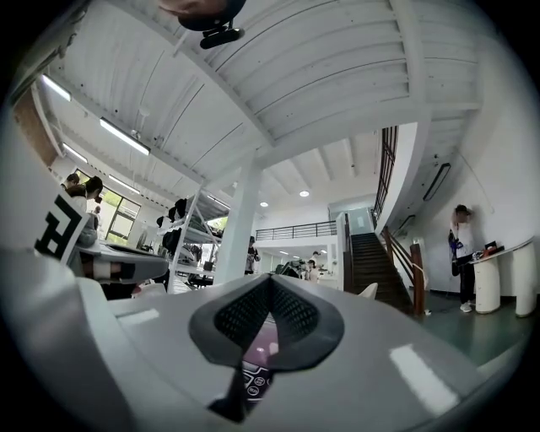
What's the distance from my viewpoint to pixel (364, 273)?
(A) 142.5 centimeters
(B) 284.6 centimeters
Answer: B
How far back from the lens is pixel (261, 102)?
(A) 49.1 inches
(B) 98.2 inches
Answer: A
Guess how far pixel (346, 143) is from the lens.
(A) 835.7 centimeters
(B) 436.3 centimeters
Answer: B
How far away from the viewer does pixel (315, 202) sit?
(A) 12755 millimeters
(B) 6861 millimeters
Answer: B
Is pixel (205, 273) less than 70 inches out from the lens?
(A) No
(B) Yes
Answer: B
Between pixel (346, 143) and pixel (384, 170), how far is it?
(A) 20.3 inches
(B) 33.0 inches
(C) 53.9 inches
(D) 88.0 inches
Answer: D
